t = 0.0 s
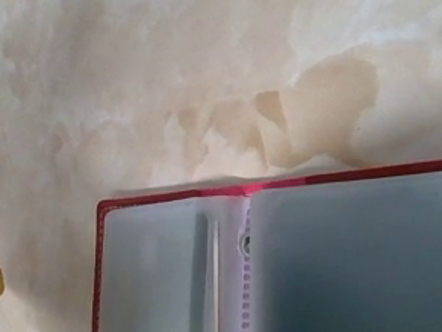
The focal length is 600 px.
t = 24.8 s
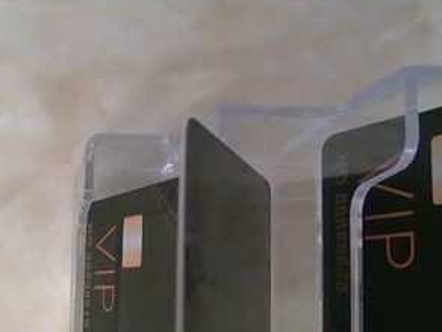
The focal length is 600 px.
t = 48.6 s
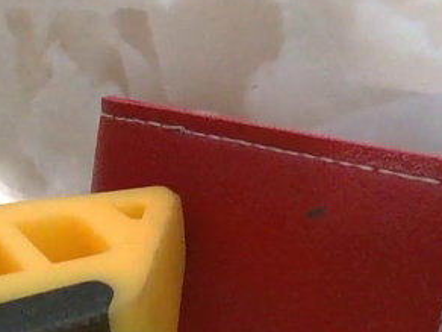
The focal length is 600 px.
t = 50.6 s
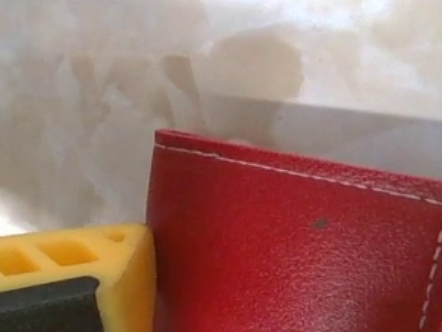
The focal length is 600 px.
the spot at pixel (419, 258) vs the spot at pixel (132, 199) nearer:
The spot at pixel (419, 258).
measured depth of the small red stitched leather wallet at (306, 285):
103 mm.
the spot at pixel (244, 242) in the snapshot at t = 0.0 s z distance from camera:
150 mm.
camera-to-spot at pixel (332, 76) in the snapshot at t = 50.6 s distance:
121 mm.
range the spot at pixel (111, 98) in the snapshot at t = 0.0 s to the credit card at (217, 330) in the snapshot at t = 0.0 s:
113 mm.
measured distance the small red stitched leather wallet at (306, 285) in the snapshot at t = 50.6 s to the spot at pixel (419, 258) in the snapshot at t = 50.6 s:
21 mm.
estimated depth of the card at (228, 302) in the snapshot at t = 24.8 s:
96 mm.
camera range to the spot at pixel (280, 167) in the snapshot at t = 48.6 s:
90 mm.
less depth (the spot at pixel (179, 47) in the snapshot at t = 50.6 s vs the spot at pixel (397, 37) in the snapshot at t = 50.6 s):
The spot at pixel (397, 37) in the snapshot at t = 50.6 s.
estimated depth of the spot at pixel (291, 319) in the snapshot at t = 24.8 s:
150 mm.
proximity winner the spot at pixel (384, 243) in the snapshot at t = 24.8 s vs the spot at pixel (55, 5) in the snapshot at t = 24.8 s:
The spot at pixel (384, 243) in the snapshot at t = 24.8 s.
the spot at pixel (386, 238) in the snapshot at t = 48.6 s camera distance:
80 mm.
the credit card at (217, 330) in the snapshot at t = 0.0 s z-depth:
149 mm.
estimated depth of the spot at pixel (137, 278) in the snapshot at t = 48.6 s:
69 mm.
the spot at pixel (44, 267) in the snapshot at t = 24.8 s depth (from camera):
147 mm.
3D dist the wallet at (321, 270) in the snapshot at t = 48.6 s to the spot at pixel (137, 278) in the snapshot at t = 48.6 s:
30 mm.
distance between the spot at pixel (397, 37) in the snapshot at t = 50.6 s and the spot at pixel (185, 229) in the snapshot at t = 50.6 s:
55 mm.
